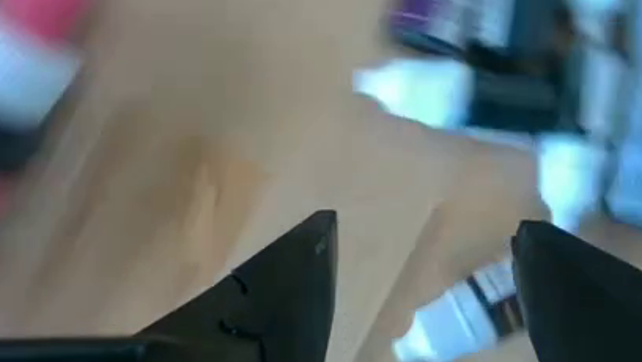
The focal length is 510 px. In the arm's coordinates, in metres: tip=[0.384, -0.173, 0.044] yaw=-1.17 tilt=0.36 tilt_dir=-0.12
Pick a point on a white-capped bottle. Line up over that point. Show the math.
White-capped bottle: at (464, 315)
Where the gripper would land: (399, 213)
Error right in the image ≈ 0.016 m
Error up in the image ≈ -0.025 m
Image right, in the arm's axes = (cos(yaw), sin(yaw)) = (cos(-1.17), sin(-1.17)) = (0.390, -0.921)
Image up, in the arm's axes = (-sin(yaw), cos(yaw)) = (0.921, 0.390)
Move = error right × image right + error up × image up = 0.016 × (0.390, -0.921) + (-0.025) × (0.921, 0.390) = (-0.017, -0.024) m
Target = tip + move = (0.384, -0.173) + (-0.017, -0.024) = (0.367, -0.197) m
Distance to move = √((-0.017)² + (-0.024)²) = 0.029 m
Lined up before the move (within 0.02 m)? 0.029 ≥ 0.02, so no
